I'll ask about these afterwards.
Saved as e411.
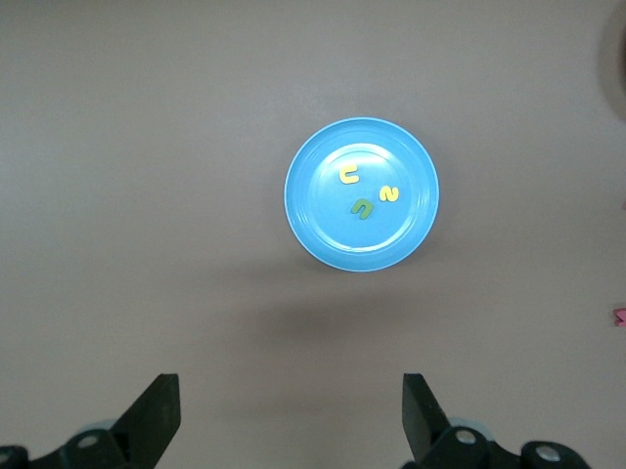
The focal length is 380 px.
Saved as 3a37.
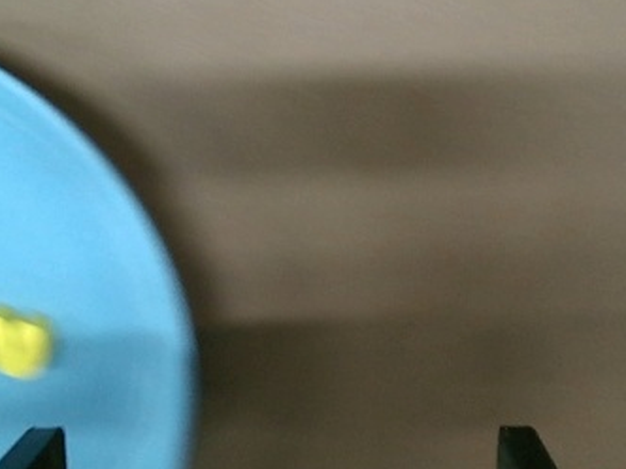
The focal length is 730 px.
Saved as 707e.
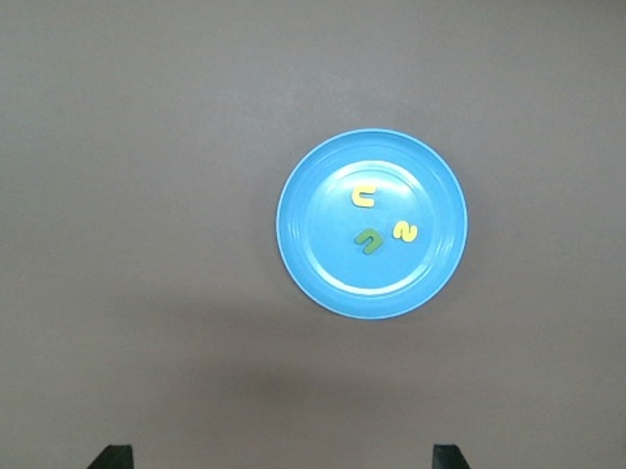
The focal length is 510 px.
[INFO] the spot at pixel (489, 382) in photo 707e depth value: 561 millimeters.
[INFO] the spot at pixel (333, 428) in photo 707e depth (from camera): 565 millimeters.
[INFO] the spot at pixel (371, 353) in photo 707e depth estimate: 560 millimeters.
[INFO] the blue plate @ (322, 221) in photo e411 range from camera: 508 millimeters.
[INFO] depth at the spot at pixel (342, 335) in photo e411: 541 millimeters.
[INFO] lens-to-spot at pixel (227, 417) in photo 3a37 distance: 240 millimeters.
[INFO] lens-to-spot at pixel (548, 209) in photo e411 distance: 507 millimeters.
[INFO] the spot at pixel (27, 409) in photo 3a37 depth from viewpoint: 234 millimeters.
